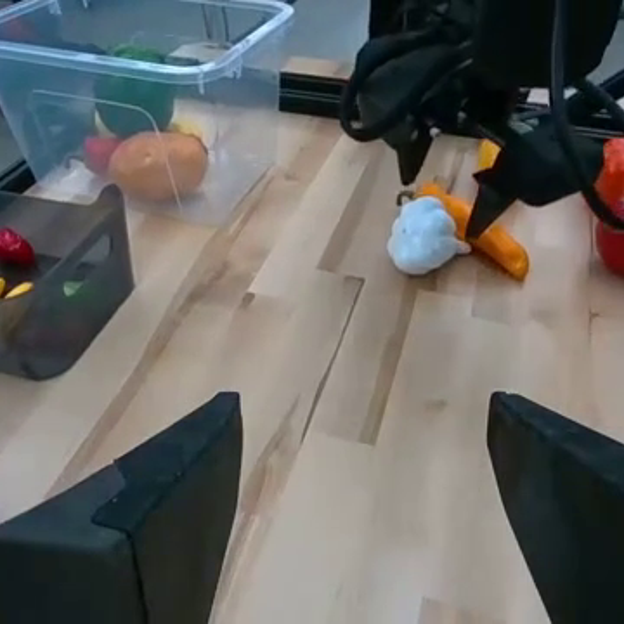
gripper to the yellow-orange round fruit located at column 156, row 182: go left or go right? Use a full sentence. To bring the tool in line with the yellow-orange round fruit located at column 156, row 182, nudge it left.
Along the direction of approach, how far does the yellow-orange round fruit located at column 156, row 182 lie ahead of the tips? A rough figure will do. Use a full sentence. Along the tool axis, the yellow-orange round fruit located at column 156, row 182 sits beyond the tool tip by 42cm.
